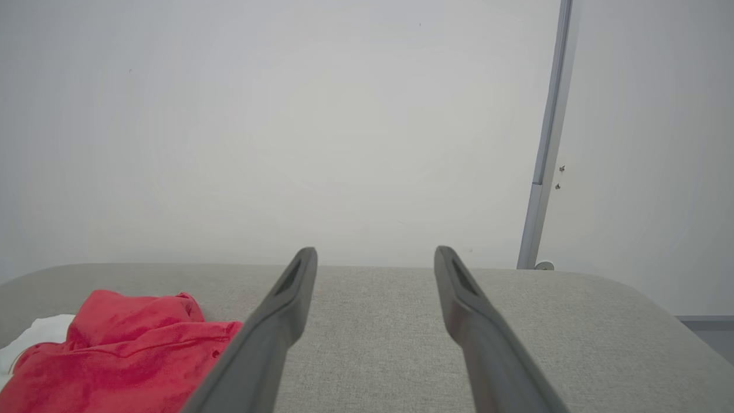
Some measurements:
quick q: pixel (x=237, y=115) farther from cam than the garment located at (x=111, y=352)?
Yes

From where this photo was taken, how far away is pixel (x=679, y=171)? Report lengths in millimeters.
Around 595 millimeters

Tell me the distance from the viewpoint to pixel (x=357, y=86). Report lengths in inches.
Around 21.4 inches

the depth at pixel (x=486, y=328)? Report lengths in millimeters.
Around 70 millimeters

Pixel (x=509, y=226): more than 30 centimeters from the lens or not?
Yes

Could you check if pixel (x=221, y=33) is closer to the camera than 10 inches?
No

